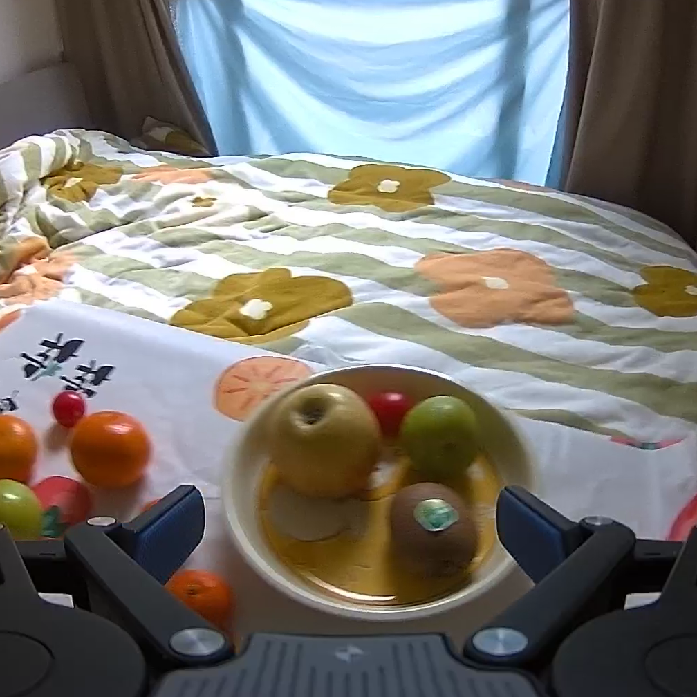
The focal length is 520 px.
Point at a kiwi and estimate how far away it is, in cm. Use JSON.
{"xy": [433, 527], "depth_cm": 26.7}
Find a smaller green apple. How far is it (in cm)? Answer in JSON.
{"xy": [7, 502], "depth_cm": 27.4}
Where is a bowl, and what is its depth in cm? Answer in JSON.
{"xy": [245, 462], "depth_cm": 32.8}
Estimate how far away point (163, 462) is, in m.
0.36
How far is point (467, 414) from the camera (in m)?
0.32
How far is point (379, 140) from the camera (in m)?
1.54
